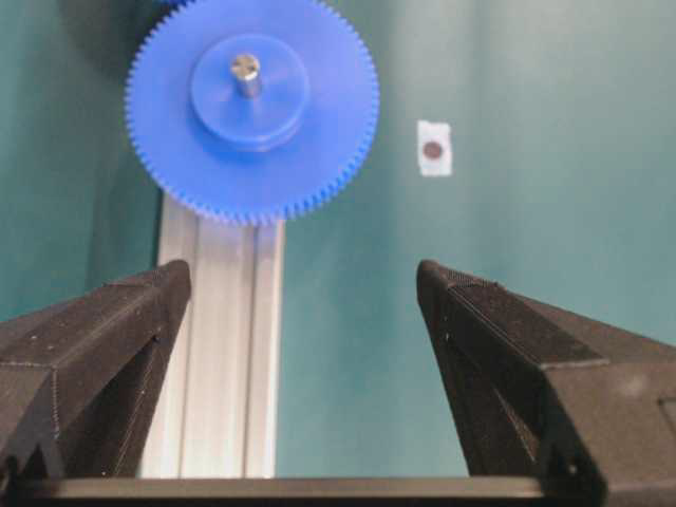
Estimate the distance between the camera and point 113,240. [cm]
Point 113,240 has a depth from the camera of 35.3 centimeters.
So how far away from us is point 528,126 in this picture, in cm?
The distance from the camera to point 528,126 comes out to 36.7 centimeters.
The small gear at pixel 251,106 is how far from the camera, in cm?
The small gear at pixel 251,106 has a depth from the camera of 30.5 centimeters.
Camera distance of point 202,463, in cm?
The range from the camera to point 202,463 is 32.4 centimeters.
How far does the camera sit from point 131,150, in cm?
Measured from the camera, point 131,150 is 36.7 centimeters away.
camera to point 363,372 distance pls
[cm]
The distance between the lens and point 363,372 is 33.5 centimeters.
